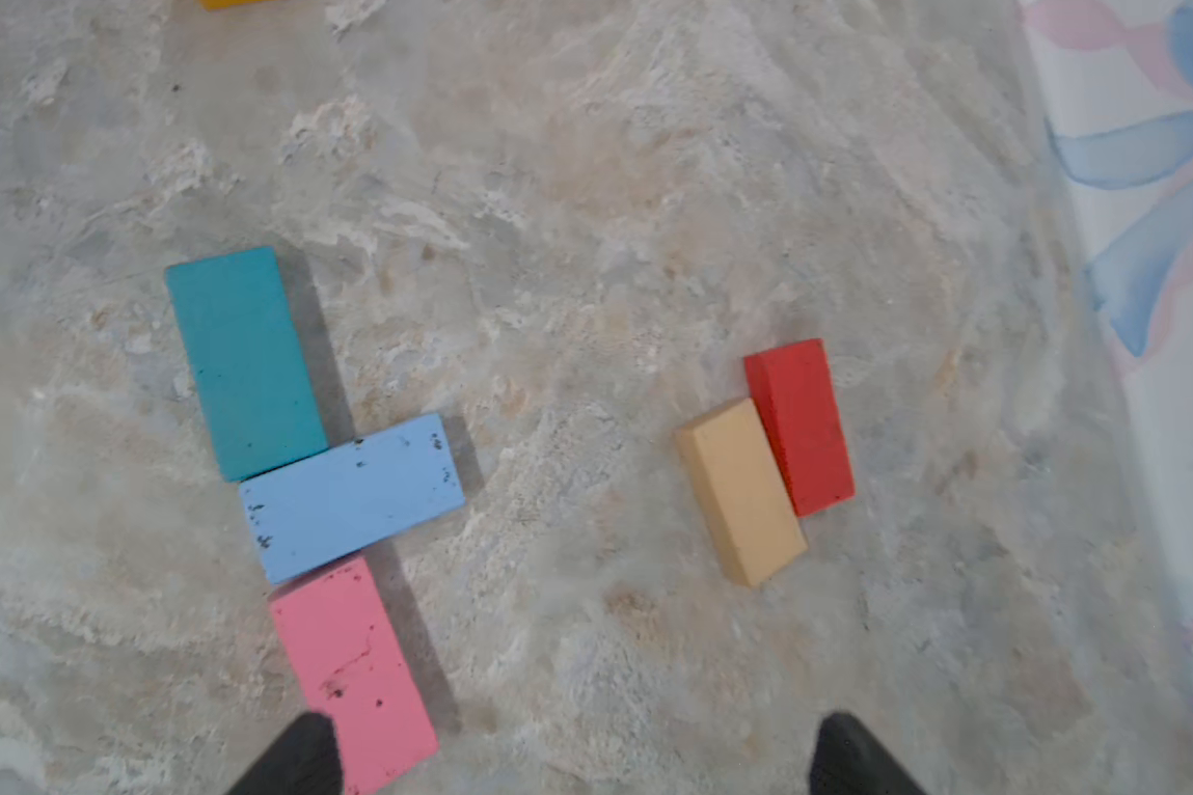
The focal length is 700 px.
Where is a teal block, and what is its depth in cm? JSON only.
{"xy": [228, 301], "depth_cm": 19.9}
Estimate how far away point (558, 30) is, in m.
0.26
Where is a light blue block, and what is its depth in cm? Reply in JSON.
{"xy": [381, 483], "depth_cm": 21.0}
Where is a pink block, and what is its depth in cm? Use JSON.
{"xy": [332, 622], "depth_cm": 20.2}
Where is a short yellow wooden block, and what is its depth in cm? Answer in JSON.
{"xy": [727, 453], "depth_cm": 25.8}
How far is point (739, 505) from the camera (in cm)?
25.8
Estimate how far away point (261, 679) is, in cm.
20.7
